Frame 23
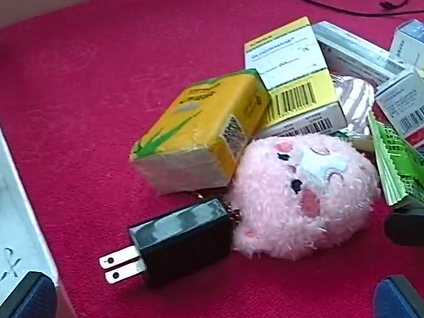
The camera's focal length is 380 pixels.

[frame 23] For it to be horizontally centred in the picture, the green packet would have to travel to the left.
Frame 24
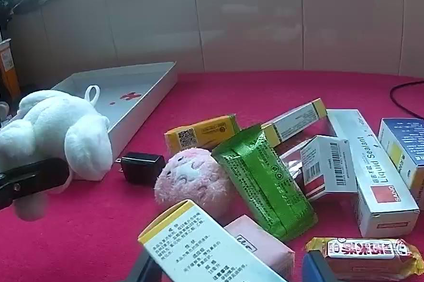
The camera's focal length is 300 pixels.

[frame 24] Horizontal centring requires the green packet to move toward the left.
